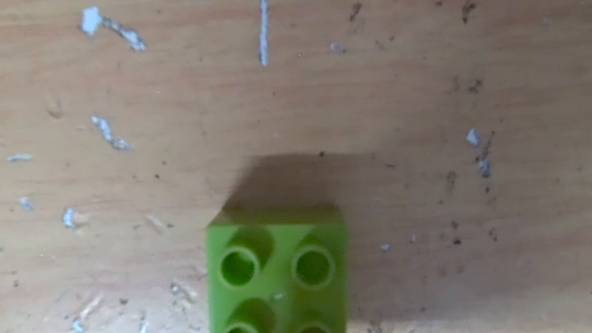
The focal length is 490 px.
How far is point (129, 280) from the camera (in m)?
0.13
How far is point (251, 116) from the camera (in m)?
0.12
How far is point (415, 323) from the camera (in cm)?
13.2
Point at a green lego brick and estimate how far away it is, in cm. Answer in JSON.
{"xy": [273, 251], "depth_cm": 10.7}
